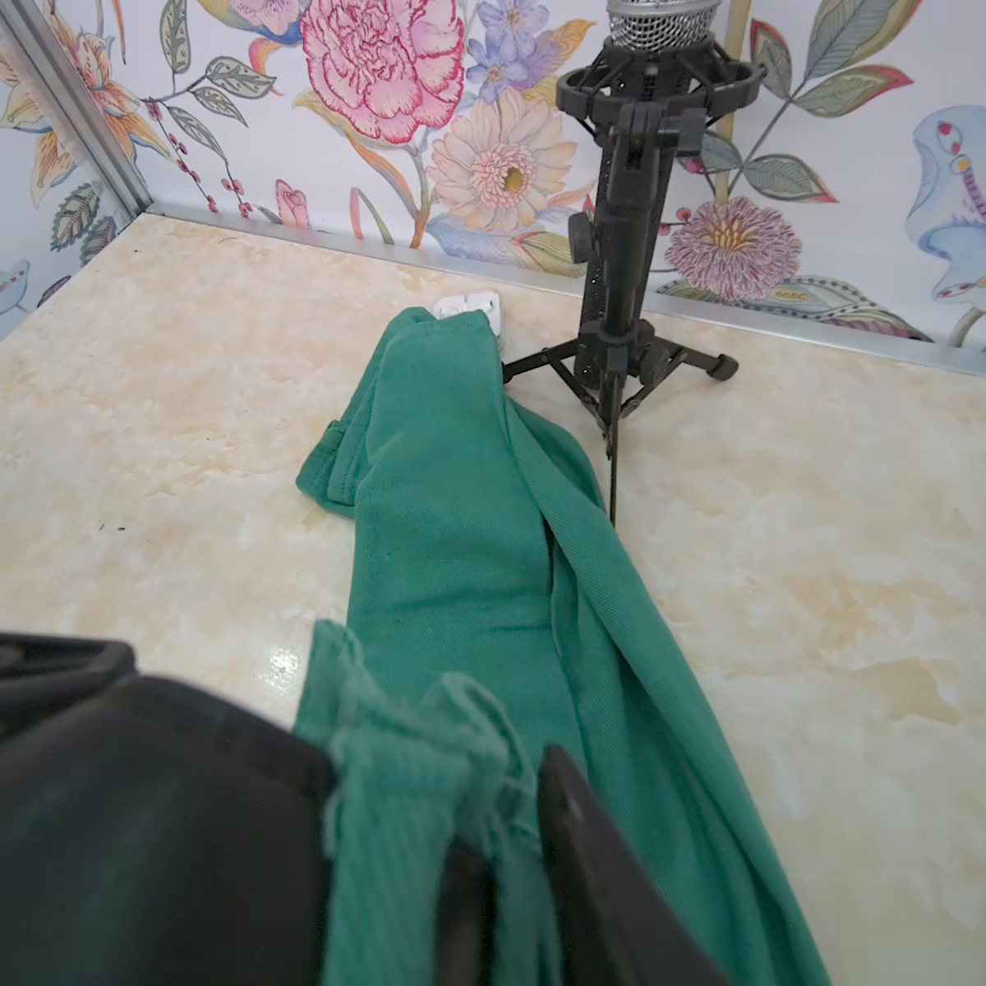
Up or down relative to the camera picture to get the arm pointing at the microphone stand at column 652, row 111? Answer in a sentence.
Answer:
It's up.
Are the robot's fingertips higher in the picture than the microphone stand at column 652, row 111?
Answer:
Nope.
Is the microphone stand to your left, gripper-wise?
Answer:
nope
